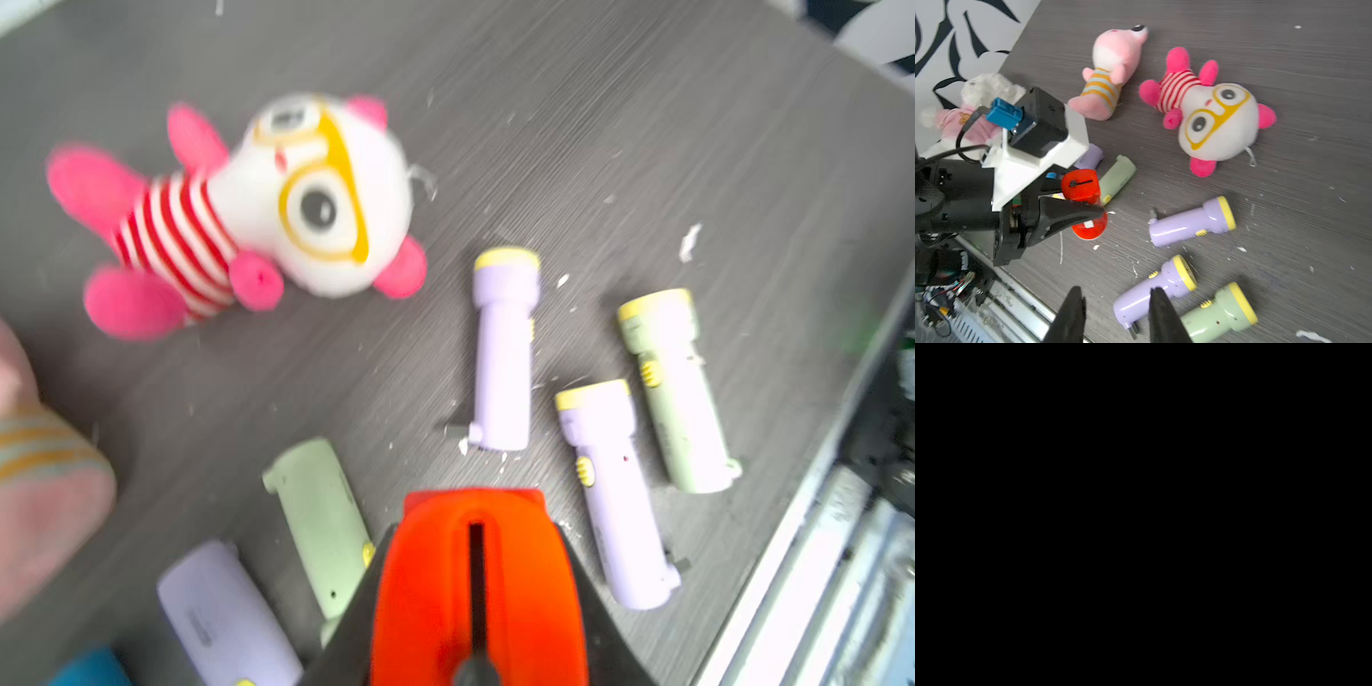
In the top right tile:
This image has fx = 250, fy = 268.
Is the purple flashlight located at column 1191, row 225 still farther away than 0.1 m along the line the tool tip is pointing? Yes
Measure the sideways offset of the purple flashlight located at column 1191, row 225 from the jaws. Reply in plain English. Relative to the jaws, the side-to-side position of the purple flashlight located at column 1191, row 225 is 96 mm right.
